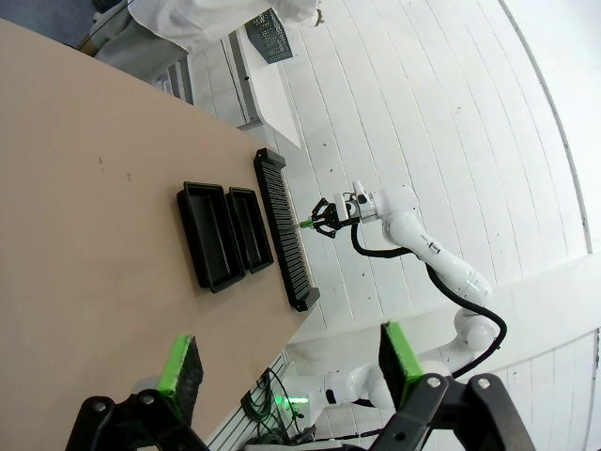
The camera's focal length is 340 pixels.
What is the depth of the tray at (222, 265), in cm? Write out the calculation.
Actual size ~ 19.0 cm
Opposite edges: (196, 183), (224, 287)
Size in pixels = sqrt((224 - 196)**2 + (287 - 183)**2) = 108 px
Distance from the camera = focal length * actual size / size in pixels = 340 * 19.0 / 108 = 59.8 cm
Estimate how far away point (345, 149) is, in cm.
213.6
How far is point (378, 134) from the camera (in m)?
2.078
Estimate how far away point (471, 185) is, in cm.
191.3
